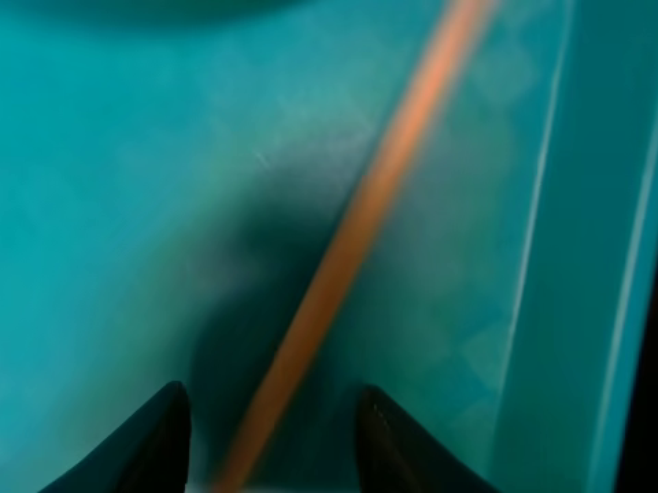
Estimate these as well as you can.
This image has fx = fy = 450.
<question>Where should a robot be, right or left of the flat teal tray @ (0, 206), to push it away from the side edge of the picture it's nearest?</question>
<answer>left</answer>
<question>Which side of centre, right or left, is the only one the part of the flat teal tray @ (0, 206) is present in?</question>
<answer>left</answer>
